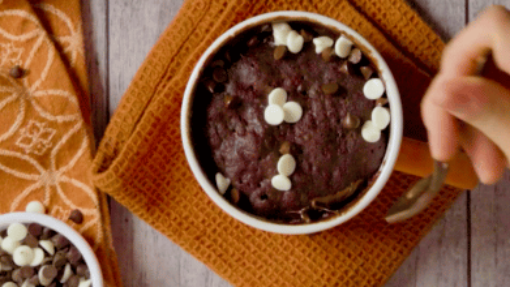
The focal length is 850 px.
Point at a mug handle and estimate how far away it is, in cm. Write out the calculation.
Location: (424, 165)
Edges: (399, 153), (478, 179)
Span in the image = √((478 − 399)² + (179 − 153)²) = 83 px
Real span ≈ 3.6 cm
Distance from the camera = focal length × real span / span in the image = 850 × 3.6 / 83 = 36.9 cm
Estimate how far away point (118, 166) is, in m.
0.400
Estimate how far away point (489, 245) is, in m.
0.420
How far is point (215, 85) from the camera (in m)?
0.372
